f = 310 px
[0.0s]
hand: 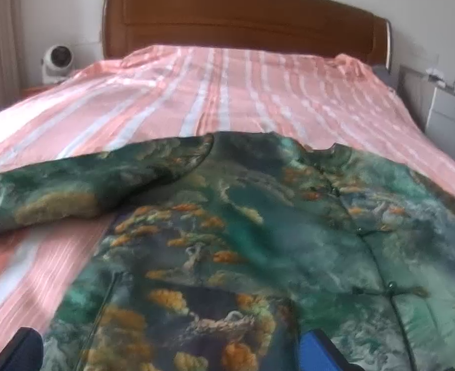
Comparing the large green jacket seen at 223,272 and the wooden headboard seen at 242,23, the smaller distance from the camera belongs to the large green jacket.
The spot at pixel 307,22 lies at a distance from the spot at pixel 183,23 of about 0.81 m.
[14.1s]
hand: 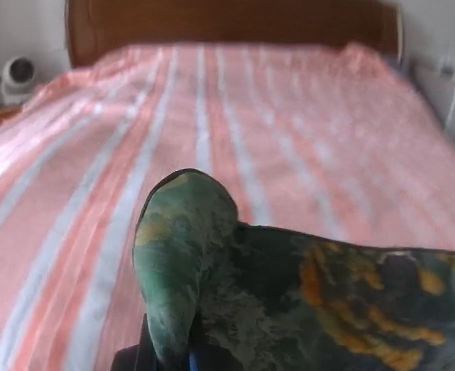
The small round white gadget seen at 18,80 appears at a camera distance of 1.41 m.
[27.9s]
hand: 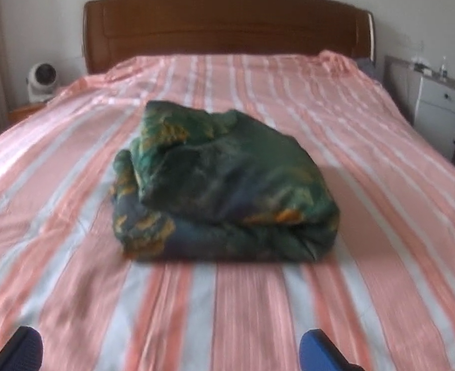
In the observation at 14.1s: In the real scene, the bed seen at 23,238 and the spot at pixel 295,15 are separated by 1.67 m, point to point.
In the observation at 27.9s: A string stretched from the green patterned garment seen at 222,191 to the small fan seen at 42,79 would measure 1.96 m.
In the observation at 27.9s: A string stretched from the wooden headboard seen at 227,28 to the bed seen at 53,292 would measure 1.87 m.
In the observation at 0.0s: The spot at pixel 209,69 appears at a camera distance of 1.56 m.
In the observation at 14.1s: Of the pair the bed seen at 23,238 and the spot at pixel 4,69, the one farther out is the spot at pixel 4,69.
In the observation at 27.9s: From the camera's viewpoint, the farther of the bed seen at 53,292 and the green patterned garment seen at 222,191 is the green patterned garment.
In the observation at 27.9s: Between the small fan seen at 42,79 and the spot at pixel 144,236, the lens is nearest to the spot at pixel 144,236.
